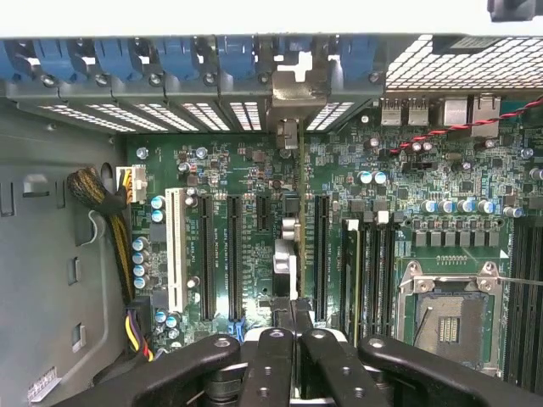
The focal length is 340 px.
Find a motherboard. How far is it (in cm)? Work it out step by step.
Position in the image: (394, 239)
Opposite edges: (131, 216), (513, 245)
Size in the image = √((513 - 131)² + (245 - 216)²) = 383 px
Actual size ≈ 27.6 cm
Distance from the camera = focal length · actual size / size in the image = 340 · 27.6 / 383 = 24.5 cm
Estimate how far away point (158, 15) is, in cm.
8.3
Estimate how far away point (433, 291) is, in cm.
24.1
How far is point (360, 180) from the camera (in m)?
0.235
